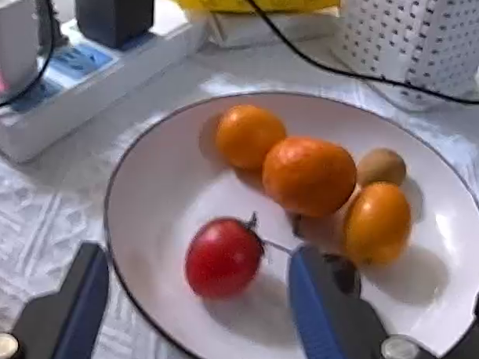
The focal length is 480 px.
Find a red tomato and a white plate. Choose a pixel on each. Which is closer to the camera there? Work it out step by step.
Red tomato: pixel (223, 257), depth ~ 17.9 cm
White plate: pixel (167, 173), depth ~ 23.7 cm
Compare the depths: 17.9 < 23.7
Answer: red tomato
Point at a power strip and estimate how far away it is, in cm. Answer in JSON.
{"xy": [73, 95], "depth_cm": 26.9}
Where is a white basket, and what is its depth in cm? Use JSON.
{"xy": [422, 16], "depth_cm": 27.3}
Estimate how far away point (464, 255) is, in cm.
19.3
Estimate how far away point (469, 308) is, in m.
0.163
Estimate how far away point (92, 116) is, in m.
0.289
